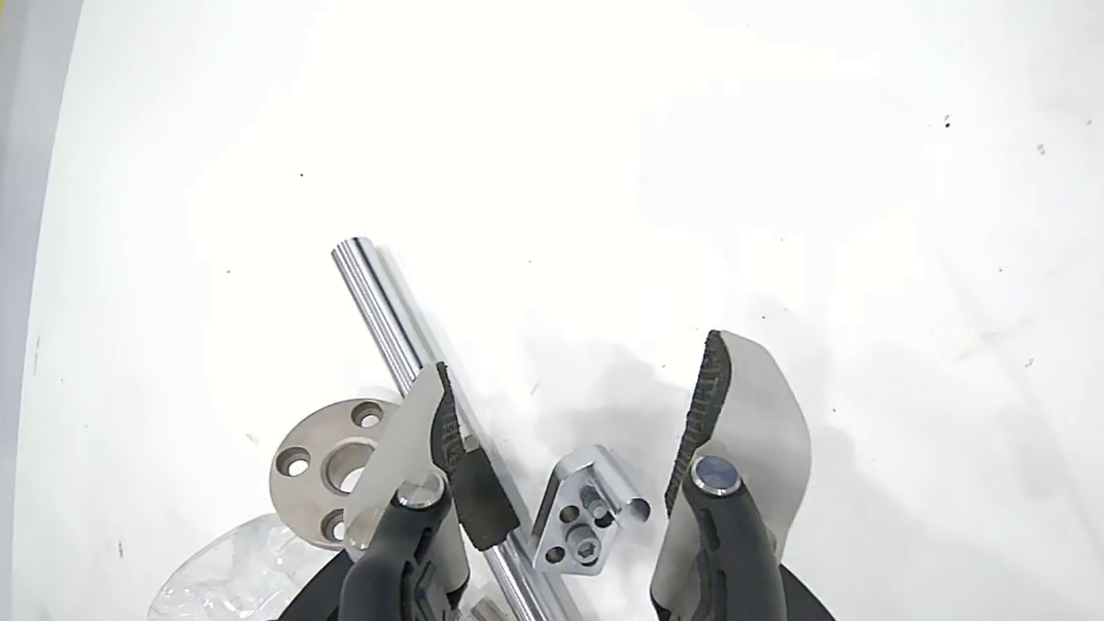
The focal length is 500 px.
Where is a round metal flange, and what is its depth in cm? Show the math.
Pixel: (319, 466)
Opposite edges: (294, 533), (348, 400)
Span in pixels = √((348 - 294)² + (533 - 400)²) = 144 px
True span ≈ 4.8 cm
Distance = focal length × true span / span in pixels = 500 × 4.8 / 144 = 16.7 cm
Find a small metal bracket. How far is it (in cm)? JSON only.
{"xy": [573, 529], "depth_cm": 15.3}
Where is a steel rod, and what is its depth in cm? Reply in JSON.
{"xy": [390, 326], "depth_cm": 17.9}
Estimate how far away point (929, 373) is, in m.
0.124
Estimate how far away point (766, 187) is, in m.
0.135
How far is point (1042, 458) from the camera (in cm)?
11.5
